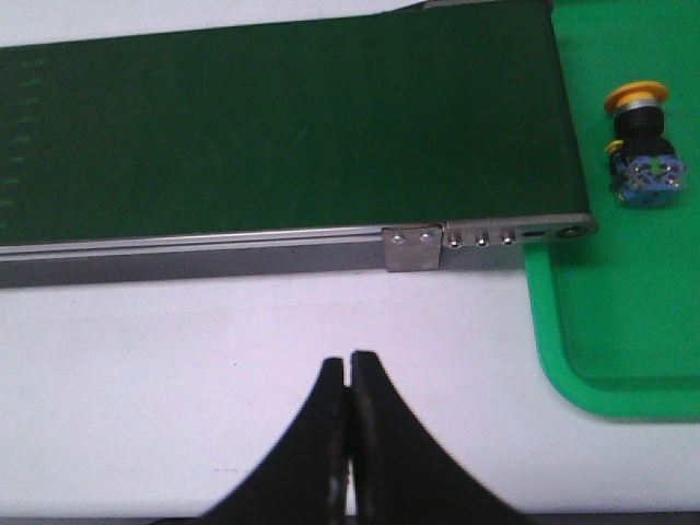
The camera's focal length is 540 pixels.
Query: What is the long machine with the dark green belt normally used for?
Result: It is normally used to carry items along from one place to another.
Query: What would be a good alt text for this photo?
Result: A dark gripper over a white table with a green conveyor belt and a push button lying in a green tray.
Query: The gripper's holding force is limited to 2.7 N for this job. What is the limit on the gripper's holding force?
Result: The holding force is limited to 2.7 N.
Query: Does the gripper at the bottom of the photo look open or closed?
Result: It looks closed.
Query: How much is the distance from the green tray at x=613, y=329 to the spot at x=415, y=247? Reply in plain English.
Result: The real-world distance between the green tray at x=613, y=329 and the spot at x=415, y=247 is approximately 0.128 metres.
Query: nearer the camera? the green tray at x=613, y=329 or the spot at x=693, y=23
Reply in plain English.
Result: Checking the green tray at x=613, y=329 against the spot at x=693, y=23, the one with less depth is the green tray at x=613, y=329.
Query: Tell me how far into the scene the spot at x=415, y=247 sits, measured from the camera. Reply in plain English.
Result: From the viewpoint of this photo, the spot at x=415, y=247 is 0.309 metres away.
